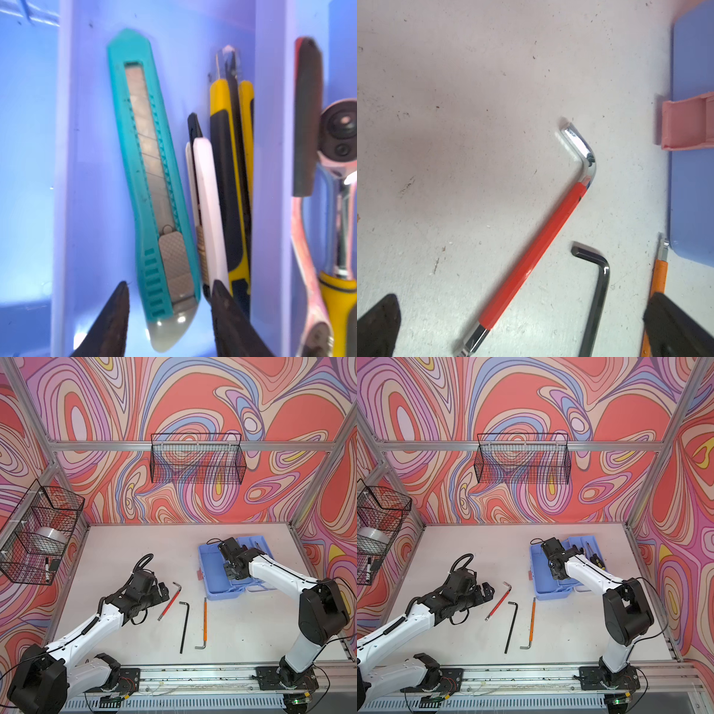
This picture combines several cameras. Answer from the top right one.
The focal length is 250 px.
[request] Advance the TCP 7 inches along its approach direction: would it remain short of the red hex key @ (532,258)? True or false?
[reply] false
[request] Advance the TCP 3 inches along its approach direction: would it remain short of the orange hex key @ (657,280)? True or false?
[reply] true
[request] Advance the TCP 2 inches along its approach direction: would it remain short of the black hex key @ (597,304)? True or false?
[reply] true
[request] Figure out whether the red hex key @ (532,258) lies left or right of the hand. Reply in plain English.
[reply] To reach the red hex key @ (532,258), the hand has to go right.
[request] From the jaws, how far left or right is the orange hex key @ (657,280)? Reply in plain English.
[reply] The lateral move that lines the hand up with the orange hex key @ (657,280) is 13.9 centimetres right.
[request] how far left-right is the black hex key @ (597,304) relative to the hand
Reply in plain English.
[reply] With respect to the gripper tips, the lateral displacement of the black hex key @ (597,304) is 7.0 centimetres right.
